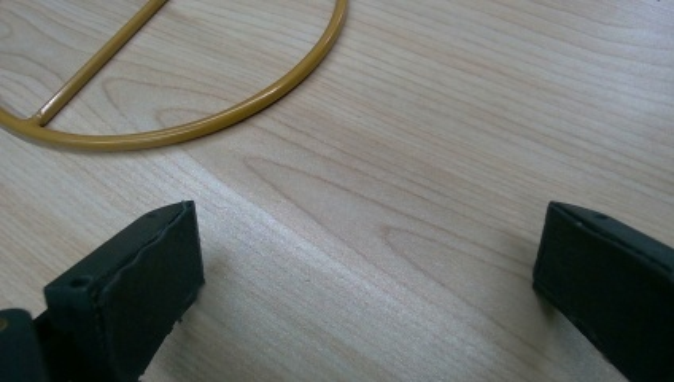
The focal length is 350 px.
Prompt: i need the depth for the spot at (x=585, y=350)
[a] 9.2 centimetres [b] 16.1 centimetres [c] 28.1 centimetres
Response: a

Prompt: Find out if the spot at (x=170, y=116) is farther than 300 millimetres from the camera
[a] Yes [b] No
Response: b

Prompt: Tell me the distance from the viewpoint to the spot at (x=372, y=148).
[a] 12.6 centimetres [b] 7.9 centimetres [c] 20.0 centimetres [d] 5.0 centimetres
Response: a

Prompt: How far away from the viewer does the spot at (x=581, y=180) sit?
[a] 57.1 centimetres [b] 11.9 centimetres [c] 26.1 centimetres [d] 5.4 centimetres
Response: b

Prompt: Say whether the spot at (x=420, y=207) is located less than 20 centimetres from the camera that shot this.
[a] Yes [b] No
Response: a

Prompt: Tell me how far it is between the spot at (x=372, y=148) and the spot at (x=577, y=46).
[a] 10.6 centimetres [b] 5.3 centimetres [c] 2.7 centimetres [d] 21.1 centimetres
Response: a

